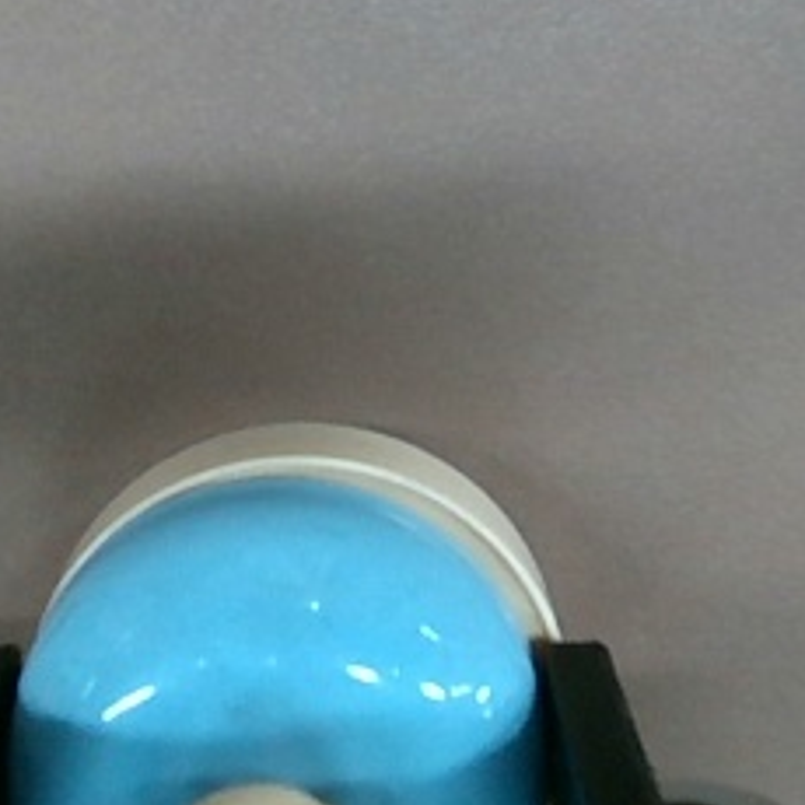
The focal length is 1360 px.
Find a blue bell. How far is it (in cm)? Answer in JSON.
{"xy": [281, 733], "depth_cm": 12.6}
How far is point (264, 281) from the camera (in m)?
0.158
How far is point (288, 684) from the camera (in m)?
0.127
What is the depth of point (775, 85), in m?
0.157
